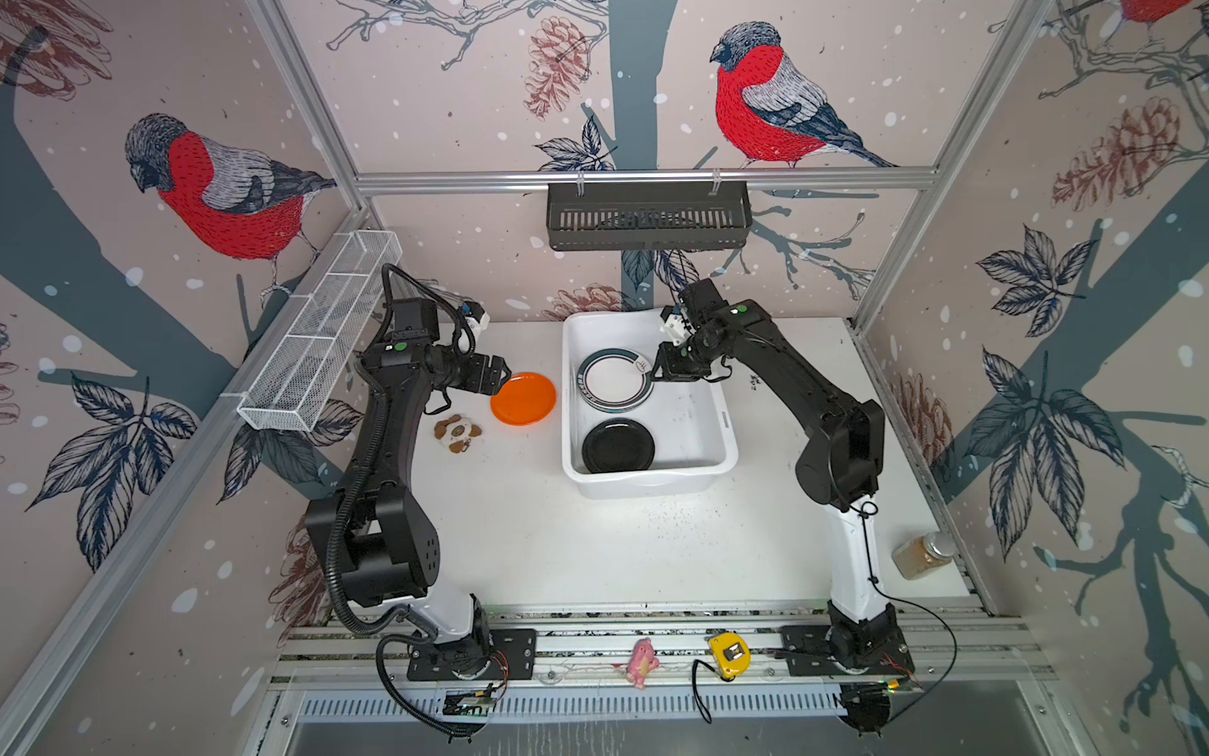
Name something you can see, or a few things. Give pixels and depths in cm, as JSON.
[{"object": "white wire mesh shelf", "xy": [359, 262], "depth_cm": 92.6}]
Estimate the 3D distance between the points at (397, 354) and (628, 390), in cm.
56.8
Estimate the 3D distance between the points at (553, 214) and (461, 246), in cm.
27.5
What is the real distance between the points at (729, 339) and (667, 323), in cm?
21.5
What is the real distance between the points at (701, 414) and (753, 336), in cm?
40.4
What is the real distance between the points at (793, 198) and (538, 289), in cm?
64.7
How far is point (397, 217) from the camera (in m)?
1.034
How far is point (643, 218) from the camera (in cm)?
105.9
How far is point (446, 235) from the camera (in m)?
1.078
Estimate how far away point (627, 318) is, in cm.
106.6
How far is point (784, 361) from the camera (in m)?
0.624
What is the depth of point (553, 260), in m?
1.132
